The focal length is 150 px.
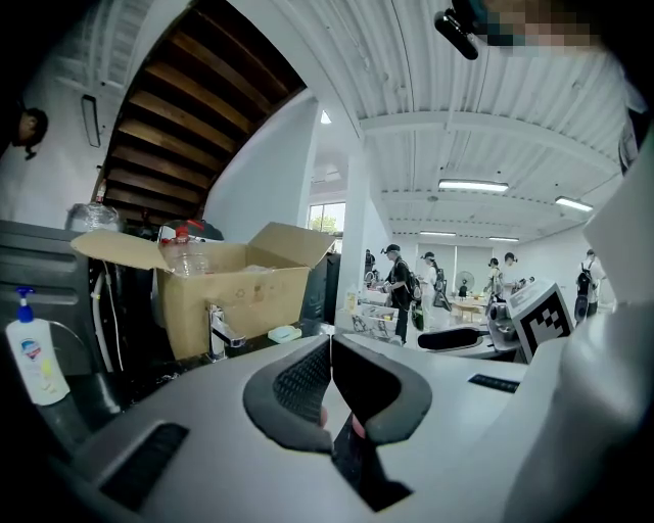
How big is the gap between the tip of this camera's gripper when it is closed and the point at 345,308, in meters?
1.072

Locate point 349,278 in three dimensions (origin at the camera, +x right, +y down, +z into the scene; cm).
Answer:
(22.9, 18.9, 163.1)

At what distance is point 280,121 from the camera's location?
1203 mm

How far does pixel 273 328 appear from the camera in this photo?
0.573 m

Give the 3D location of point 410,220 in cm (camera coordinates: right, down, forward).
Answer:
(248.5, -124.0, 429.7)

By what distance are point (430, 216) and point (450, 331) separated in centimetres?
477.9

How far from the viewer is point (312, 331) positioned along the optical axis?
0.627 metres

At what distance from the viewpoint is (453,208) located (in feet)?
10.311

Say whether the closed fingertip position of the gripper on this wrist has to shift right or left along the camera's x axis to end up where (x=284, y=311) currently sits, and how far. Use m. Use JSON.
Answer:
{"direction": "left", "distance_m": 0.192}

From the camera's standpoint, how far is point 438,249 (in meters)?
4.655

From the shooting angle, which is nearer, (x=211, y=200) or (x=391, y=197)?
(x=211, y=200)

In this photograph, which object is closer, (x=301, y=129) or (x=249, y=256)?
(x=249, y=256)

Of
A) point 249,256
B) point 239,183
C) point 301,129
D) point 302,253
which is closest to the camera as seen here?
point 302,253

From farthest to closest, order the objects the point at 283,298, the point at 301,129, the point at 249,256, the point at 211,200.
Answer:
the point at 211,200, the point at 301,129, the point at 249,256, the point at 283,298

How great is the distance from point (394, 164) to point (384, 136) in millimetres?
661

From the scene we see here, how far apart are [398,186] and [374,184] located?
27.02 inches

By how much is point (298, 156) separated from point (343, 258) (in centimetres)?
108.3

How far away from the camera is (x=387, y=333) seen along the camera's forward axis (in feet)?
3.111

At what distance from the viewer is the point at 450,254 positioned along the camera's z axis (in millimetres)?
4489

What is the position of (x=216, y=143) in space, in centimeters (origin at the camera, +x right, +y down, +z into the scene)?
(-105.1, -110.0, 104.2)

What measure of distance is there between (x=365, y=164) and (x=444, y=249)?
182.31 inches

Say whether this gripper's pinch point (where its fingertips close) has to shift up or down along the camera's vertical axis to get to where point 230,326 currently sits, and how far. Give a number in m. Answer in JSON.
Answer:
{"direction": "down", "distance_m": 0.151}

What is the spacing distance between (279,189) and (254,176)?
431 millimetres

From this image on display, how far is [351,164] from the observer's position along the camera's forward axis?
1.754m

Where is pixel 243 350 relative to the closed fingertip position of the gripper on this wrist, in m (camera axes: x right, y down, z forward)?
(-0.273, 0.229, 0.296)

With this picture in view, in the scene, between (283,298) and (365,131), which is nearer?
(283,298)

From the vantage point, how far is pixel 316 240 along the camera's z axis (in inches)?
33.30
